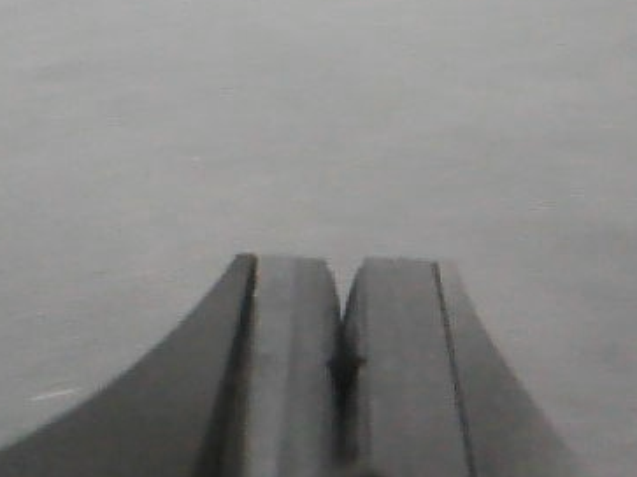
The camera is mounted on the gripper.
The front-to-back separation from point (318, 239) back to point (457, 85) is fourteen centimetres.
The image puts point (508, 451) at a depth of eight centimetres.
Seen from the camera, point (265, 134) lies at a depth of forty-nine centimetres.
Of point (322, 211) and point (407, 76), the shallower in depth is point (322, 211).
